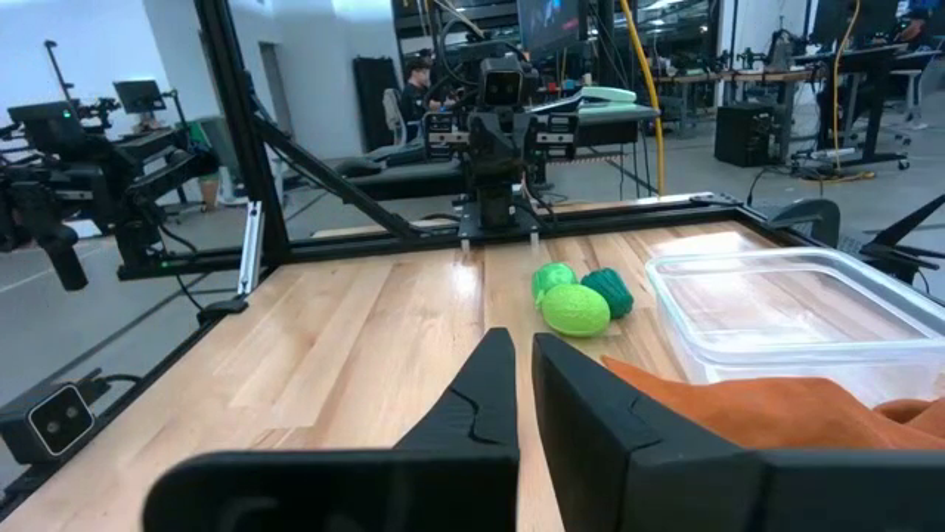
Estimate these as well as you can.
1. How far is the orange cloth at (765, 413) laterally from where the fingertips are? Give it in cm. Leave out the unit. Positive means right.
15.3
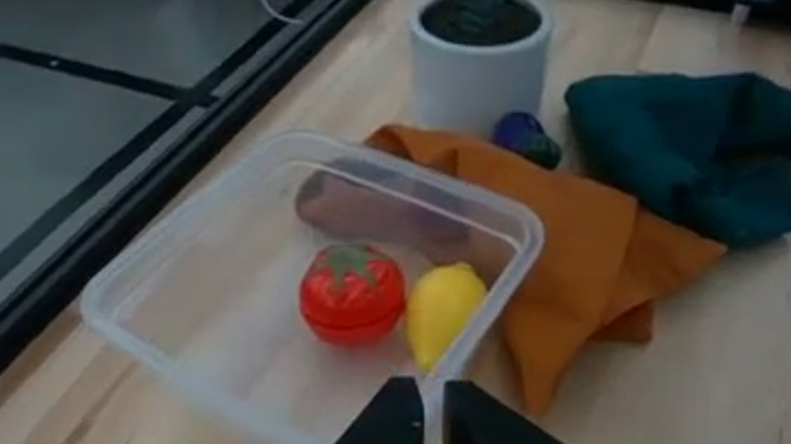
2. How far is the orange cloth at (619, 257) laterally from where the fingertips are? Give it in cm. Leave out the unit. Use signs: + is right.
11.4
